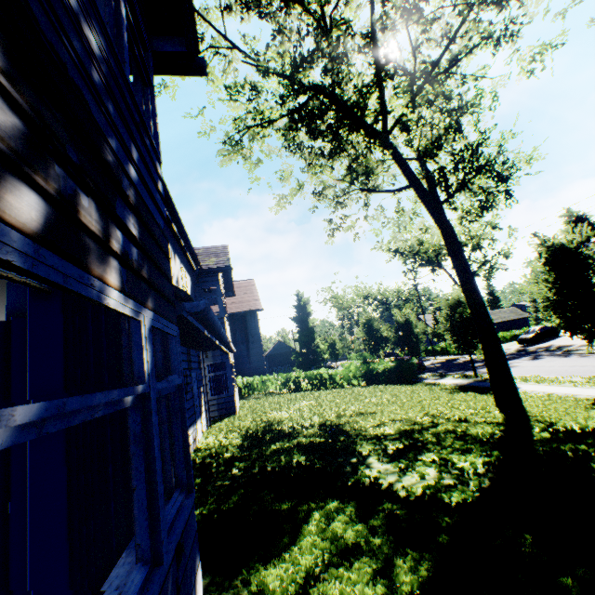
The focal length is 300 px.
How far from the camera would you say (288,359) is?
5441 cm

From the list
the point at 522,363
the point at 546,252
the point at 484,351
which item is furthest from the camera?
the point at 522,363

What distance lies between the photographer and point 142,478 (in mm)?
1763

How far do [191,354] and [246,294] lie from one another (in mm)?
19485

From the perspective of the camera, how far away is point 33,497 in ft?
5.27

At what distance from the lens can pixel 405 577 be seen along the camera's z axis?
2.79 metres

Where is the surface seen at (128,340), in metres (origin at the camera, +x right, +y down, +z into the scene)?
(-1.11, 0.29, 1.96)

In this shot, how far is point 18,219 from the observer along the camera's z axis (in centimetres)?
93

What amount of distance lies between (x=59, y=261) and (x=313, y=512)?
4376mm

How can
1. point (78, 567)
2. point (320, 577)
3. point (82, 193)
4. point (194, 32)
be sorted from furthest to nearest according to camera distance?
point (194, 32) → point (320, 577) → point (78, 567) → point (82, 193)

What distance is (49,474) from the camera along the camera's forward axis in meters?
1.63

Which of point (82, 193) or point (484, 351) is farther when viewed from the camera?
point (484, 351)

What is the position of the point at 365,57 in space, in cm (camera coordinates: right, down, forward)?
(221, -778, 962)

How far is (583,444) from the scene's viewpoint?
570cm

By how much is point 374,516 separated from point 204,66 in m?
6.77

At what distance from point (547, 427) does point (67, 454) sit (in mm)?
9863

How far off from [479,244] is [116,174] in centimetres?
4952

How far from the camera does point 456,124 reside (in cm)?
1591

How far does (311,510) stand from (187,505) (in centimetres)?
237

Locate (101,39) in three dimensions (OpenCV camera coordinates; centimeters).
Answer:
(-129, -170, 196)

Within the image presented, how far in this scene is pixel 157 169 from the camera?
317 cm

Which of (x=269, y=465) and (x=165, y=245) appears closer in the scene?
(x=165, y=245)

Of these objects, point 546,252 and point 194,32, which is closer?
point 194,32
